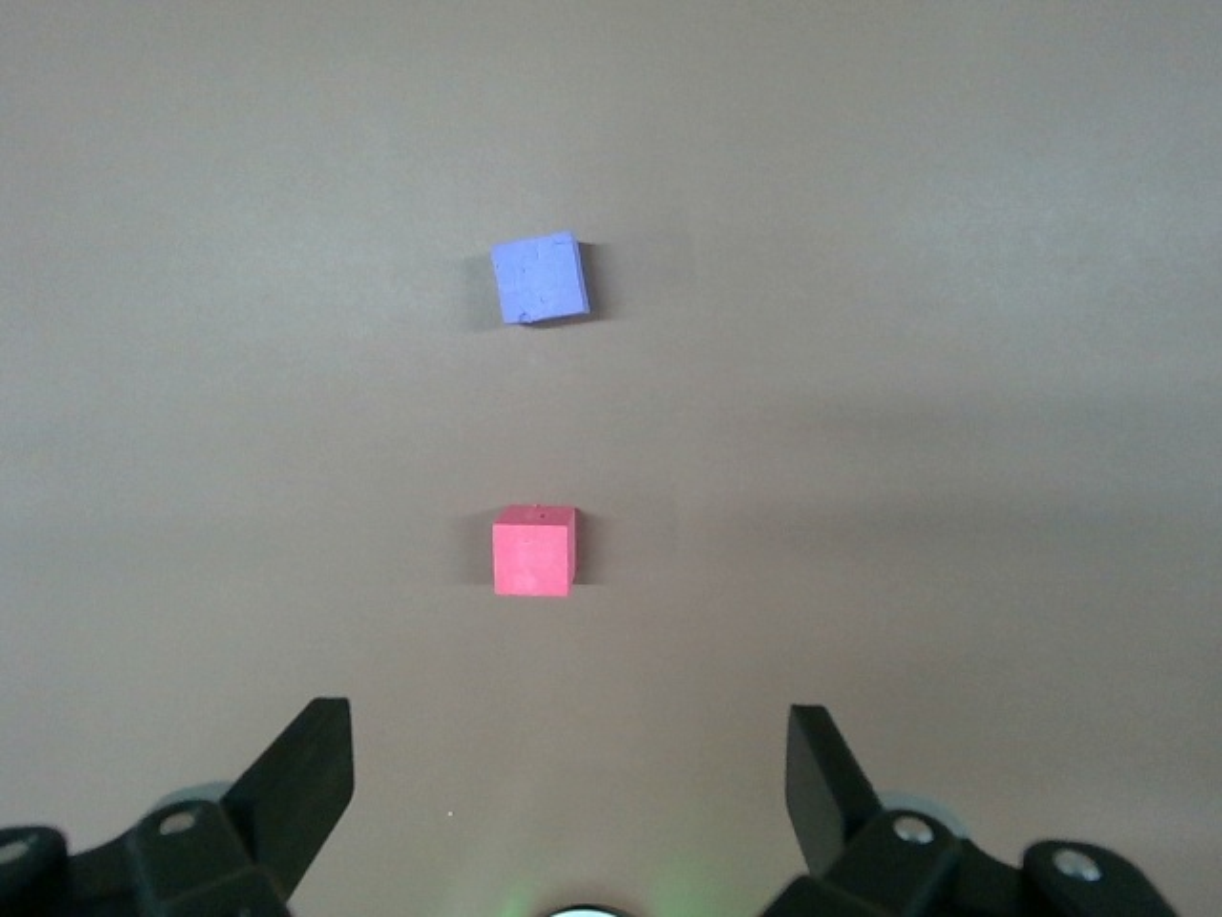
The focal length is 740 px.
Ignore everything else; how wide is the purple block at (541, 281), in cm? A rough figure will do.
6 centimetres
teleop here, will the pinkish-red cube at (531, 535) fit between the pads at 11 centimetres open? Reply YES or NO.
YES
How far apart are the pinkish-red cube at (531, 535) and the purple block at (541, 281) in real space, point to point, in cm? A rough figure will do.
20 centimetres
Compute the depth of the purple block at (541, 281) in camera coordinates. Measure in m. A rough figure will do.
0.55 metres
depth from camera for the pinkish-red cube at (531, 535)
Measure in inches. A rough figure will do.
23 inches
